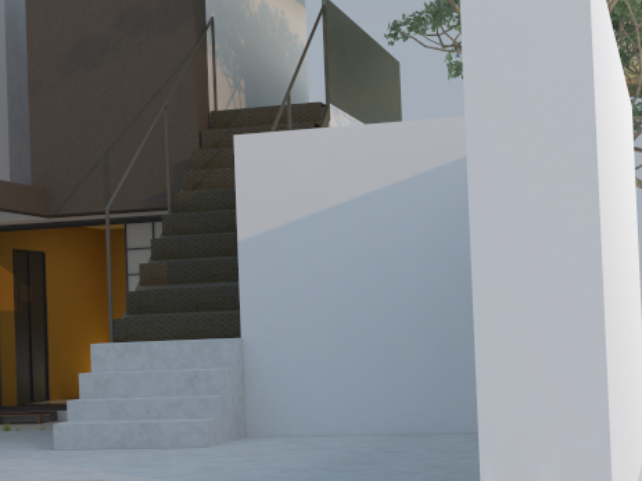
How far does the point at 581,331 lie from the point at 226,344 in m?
4.82

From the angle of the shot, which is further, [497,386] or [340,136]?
[340,136]

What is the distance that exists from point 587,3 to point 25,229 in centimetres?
935

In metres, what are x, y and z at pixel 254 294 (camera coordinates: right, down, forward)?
(-0.49, 0.40, 9.09)

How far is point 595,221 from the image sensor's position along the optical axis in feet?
14.6

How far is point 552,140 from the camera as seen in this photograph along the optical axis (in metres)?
4.52

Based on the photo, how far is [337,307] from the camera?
890 cm

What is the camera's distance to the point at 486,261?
457cm

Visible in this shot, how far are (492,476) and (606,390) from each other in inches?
20.9

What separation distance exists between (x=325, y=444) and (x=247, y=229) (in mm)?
1827

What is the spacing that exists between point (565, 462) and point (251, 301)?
487 centimetres

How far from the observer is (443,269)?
28.5 feet

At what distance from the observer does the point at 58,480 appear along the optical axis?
6811mm

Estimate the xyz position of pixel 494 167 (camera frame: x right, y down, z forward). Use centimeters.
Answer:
(65, -27, 458)

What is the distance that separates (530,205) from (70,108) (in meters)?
8.20

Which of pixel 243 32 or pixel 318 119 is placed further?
pixel 243 32

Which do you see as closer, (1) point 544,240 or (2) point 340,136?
(1) point 544,240

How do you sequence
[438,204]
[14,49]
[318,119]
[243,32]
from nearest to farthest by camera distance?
[438,204] < [318,119] < [243,32] < [14,49]

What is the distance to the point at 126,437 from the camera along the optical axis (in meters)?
8.49

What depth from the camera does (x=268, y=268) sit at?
29.7 ft

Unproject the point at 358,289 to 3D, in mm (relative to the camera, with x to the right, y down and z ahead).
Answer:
(274, 353, 8864)

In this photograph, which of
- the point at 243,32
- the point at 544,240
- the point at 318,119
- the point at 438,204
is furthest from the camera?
the point at 243,32

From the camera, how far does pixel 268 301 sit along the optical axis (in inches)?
357
